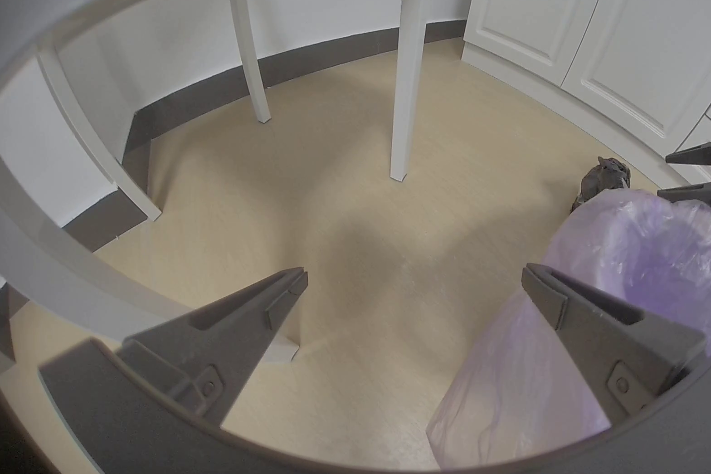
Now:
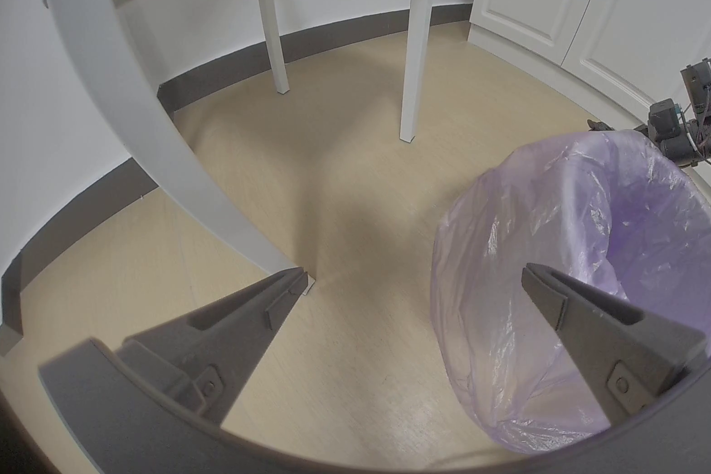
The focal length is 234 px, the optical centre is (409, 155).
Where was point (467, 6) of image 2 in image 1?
[461, 22]
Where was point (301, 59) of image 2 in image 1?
[283, 83]
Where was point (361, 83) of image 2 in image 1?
[347, 110]
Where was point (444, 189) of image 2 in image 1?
[440, 236]
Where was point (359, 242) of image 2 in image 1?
[346, 303]
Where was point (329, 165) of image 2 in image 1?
[312, 210]
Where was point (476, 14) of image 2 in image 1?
[471, 32]
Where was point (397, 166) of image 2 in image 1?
[387, 210]
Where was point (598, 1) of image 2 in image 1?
[599, 18]
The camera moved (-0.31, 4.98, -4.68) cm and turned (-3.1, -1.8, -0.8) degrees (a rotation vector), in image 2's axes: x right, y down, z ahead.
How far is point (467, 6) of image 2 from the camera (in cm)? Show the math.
Same point in image 1: (461, 22)
Lens distortion: too large to triangulate
Estimated depth ≈ 105.9 cm
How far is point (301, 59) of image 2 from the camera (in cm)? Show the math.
Same point in image 1: (283, 83)
Lens distortion: too large to triangulate
Estimated depth ≈ 69.3 cm
